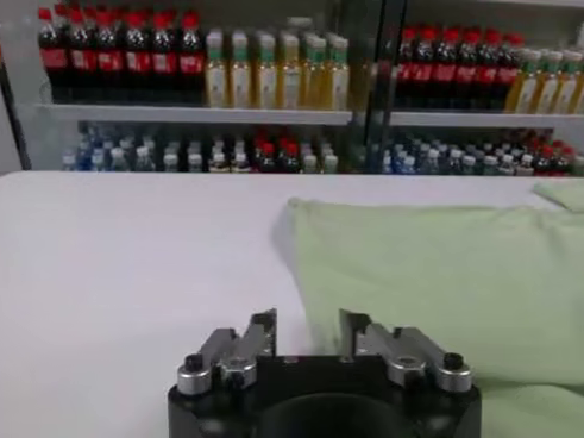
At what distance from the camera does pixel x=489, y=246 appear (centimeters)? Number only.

38.5

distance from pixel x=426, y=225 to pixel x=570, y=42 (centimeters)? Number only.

168.4

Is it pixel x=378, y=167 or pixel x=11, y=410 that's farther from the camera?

pixel x=378, y=167

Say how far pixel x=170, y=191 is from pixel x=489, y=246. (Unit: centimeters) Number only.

34.5

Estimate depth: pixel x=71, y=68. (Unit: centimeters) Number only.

104.7

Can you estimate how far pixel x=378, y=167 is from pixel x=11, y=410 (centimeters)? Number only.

110.7

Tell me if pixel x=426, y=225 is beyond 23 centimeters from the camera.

yes

